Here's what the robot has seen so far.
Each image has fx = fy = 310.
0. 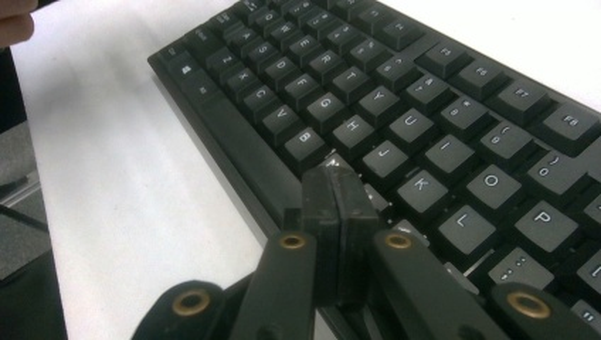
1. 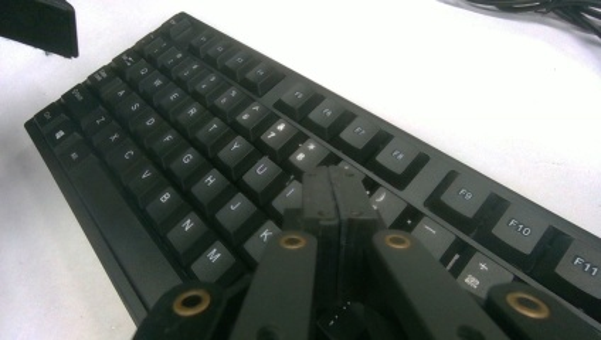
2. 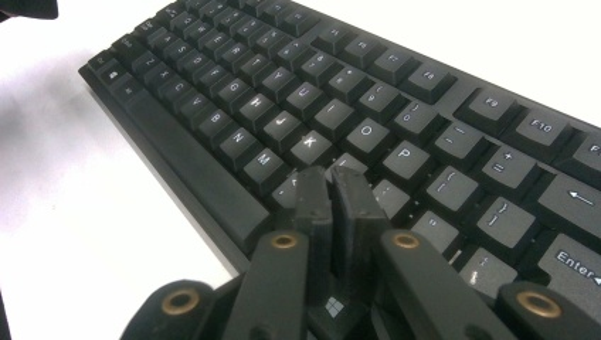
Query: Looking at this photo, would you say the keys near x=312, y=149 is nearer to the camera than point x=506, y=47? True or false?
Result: True.
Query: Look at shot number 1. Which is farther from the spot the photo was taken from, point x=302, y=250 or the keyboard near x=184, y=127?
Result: The keyboard near x=184, y=127.
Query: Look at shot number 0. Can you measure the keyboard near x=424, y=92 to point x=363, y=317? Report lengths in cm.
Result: 9.7 cm.
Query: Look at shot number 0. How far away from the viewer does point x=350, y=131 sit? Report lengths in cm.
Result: 13.1 cm.
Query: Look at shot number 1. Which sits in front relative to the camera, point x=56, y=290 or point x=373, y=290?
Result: Point x=373, y=290.
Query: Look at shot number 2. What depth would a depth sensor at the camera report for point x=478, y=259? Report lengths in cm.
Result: 9.5 cm.
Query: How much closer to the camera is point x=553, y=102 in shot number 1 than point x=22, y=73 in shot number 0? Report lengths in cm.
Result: 9.3 cm.
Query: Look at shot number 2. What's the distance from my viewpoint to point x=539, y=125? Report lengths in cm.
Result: 11.3 cm.
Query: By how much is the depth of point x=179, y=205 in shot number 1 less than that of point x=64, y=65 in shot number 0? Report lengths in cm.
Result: 10.5 cm.
